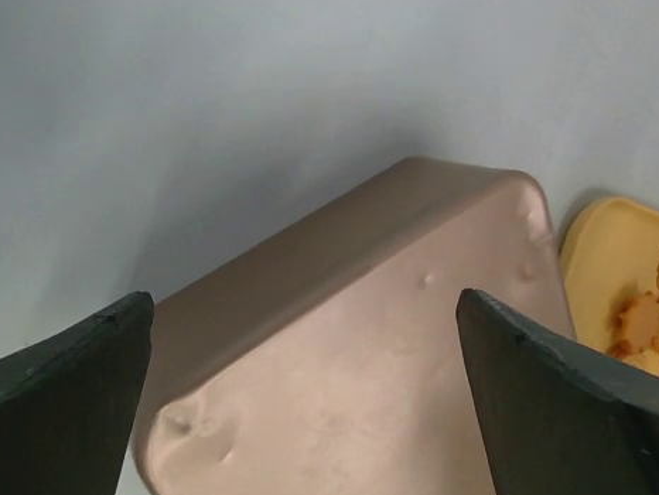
Compare the depth of the spot at pixel [412, 173] and the spot at pixel [509, 60]. Which is farther? The spot at pixel [509, 60].
Which is the far one, the spot at pixel [625, 154] or the spot at pixel [372, 12]? The spot at pixel [625, 154].
How far from the spot at pixel [253, 432] is the spot at pixel [152, 477]? Approx. 1.3 inches.
